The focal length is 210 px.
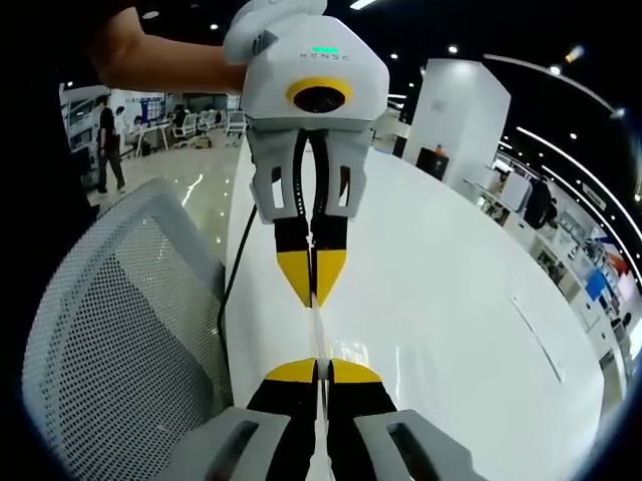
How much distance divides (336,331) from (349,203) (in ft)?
0.539

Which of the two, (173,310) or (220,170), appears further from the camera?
(220,170)

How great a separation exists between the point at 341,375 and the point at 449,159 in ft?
9.146

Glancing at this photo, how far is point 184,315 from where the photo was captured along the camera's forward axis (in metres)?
0.202

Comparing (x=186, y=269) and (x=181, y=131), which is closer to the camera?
(x=186, y=269)

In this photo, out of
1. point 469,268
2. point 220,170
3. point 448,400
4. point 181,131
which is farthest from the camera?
point 181,131

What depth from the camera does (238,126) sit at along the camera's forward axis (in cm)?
375.7

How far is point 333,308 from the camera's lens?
272 millimetres

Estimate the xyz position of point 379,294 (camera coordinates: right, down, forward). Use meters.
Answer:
(0.087, 0.057, 0.306)

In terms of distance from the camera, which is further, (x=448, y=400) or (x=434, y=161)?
(x=434, y=161)

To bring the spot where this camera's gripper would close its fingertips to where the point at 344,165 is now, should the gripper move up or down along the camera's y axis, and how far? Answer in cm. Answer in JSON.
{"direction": "up", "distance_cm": 11.5}

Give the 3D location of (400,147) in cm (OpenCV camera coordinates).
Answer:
(124.8, -171.2, 285.8)

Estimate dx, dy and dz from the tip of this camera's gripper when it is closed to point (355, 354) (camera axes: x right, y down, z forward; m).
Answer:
(0.028, 0.058, 0.096)

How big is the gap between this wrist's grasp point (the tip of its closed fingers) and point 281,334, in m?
0.119

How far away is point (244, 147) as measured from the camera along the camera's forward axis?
0.900 metres

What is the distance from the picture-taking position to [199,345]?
194 millimetres

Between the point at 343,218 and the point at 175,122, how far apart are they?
585.0cm

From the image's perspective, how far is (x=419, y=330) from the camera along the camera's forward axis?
26.3 cm

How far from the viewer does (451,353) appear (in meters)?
0.235

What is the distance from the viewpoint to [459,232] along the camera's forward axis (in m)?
0.571

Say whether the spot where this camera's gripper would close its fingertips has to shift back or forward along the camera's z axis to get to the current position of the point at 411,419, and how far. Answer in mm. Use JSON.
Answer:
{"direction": "back", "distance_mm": 78}

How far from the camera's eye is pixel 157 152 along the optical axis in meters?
3.519

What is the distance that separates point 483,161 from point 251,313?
316.2cm

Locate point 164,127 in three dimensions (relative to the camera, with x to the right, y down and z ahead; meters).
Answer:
(-3.653, -2.988, 3.195)

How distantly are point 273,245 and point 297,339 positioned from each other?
0.575 feet

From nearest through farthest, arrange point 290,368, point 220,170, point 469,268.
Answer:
point 290,368, point 469,268, point 220,170

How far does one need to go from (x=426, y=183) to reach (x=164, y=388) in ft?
4.093
